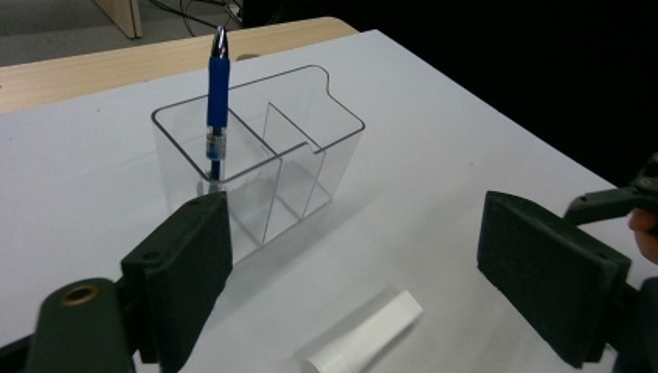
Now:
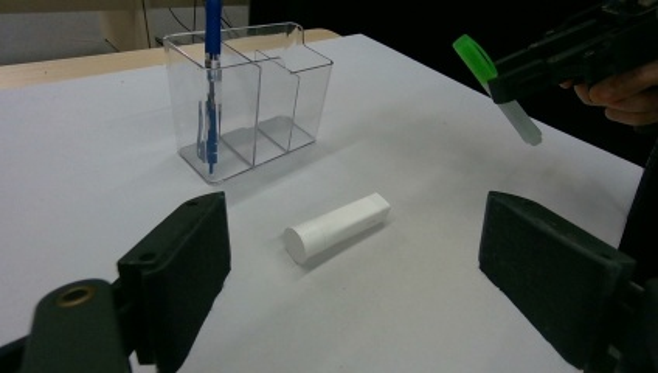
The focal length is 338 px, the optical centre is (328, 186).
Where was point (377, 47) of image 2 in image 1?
[396, 49]
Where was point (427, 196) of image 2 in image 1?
[458, 278]
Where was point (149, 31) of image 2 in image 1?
out of view
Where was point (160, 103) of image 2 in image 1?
[147, 143]
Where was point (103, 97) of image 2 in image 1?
[75, 135]
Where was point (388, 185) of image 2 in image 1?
[415, 264]
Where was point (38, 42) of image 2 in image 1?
out of view
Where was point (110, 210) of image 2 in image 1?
hidden
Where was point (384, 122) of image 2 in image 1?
[407, 164]
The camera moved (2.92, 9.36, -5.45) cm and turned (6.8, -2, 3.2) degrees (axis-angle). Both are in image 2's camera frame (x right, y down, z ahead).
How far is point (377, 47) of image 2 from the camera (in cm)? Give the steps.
Match in image 1: (396, 49)
Lens distortion: small
Without the rotation = (396, 49) rotated by (-6.8, 2, -3.2) degrees = (399, 89)
Parallax in y = 89 - 47 = 42 px
Pixels from centre = 89 - 186 = -97 px
Depth = (focal length * move down - pixels from centre * move ahead) / parallax = (338 * 9.36 - (-97) * (-5.45)) / 42 = (3163.68 - 528.65) / 42 = 2635.03 / 42 = 62.7 cm
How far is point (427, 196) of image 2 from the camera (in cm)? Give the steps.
Match in image 1: (458, 278)
Lens distortion: small
Without the rotation = (458, 278) rotated by (-6.8, 2, -3.2) degrees = (484, 316)
Parallax in y = 316 - 196 = 120 px
Pixels from centre = 316 - 186 = 130 px
Depth = (focal length * move down - pixels from centre * move ahead) / parallax = (338 * 9.36 - 130 * (-5.45)) / 120 = (3163.68 - (-708.5)) / 120 = 3872.18 / 120 = 32.3 cm
